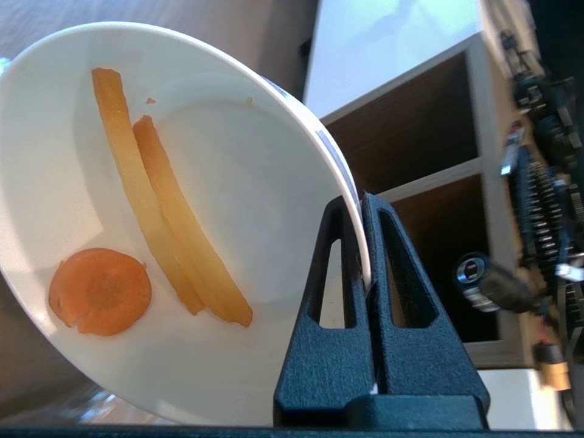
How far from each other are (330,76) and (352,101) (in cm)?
14.5

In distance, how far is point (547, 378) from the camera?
271 mm

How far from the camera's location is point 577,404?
274mm

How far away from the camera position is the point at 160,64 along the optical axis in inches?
4.51

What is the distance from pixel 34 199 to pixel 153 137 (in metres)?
0.042

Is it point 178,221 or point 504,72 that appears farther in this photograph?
point 504,72

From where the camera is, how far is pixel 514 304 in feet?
0.888

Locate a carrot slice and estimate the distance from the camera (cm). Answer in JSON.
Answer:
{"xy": [99, 290], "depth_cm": 14.5}

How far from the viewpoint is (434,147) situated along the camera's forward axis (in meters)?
0.588

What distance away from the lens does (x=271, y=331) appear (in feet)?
0.494

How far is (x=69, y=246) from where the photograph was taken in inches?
5.71

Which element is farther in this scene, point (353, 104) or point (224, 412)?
point (353, 104)

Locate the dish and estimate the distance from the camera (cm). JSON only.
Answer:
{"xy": [240, 170], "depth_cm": 14.4}

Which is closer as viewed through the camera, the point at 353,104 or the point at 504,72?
the point at 504,72

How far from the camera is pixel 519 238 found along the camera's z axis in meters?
0.316

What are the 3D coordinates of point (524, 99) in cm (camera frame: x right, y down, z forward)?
(28.1, -14.5, 44.4)

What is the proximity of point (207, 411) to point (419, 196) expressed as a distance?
357mm

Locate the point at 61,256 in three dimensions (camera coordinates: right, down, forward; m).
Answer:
(-0.080, 0.013, 0.144)

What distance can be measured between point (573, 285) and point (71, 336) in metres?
0.353
